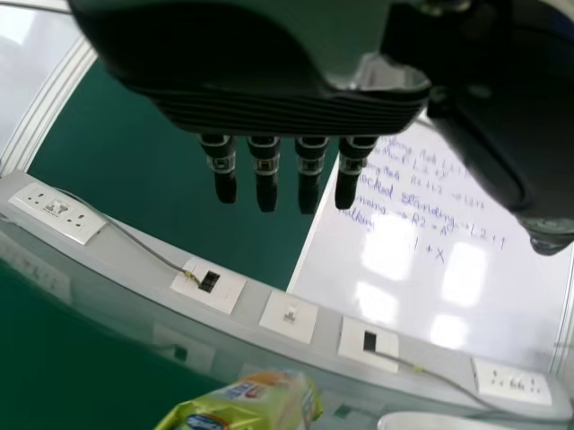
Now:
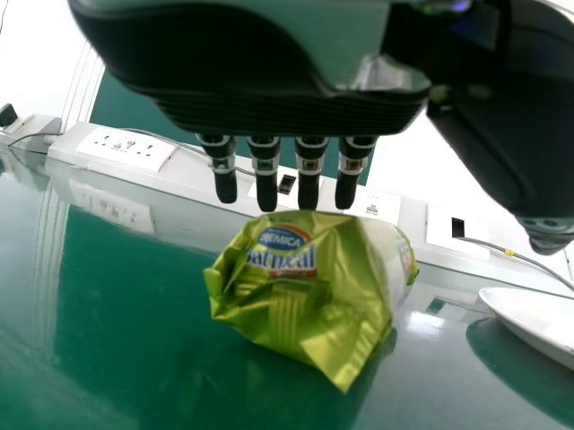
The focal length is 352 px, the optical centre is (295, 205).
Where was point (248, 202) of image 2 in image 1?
[169, 294]
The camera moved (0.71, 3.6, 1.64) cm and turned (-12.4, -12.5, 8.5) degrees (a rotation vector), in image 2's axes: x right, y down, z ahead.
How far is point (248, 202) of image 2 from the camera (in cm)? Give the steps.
Match in image 1: (169, 294)
Lens distortion: too large to triangulate
Depth by eye ≈ 43.5 cm
